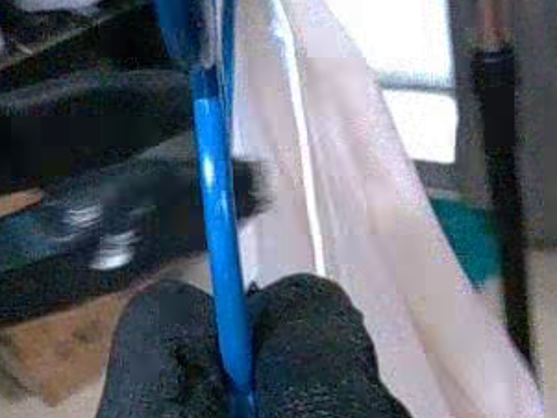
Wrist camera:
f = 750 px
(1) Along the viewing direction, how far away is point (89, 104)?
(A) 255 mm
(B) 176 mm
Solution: (B) 176 mm
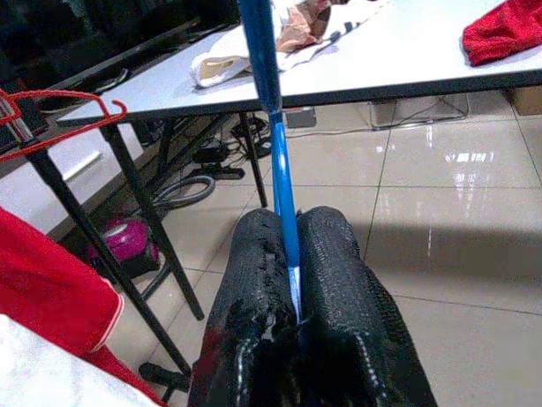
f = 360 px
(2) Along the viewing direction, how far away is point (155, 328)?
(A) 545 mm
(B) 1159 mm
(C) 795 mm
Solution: (C) 795 mm
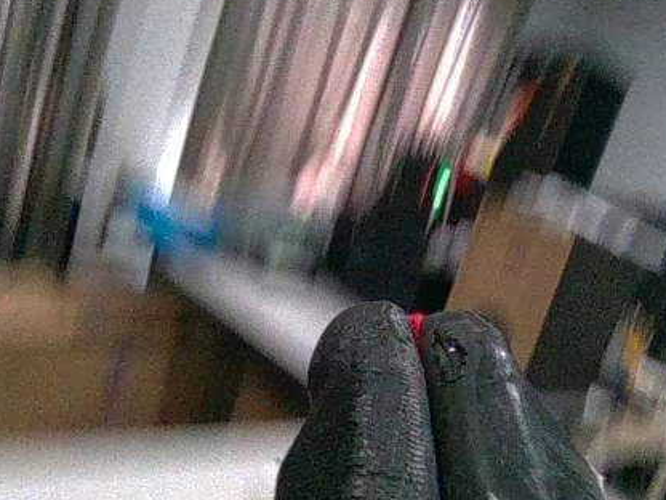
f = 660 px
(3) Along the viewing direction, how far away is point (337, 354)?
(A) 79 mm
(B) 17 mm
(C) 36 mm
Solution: (A) 79 mm
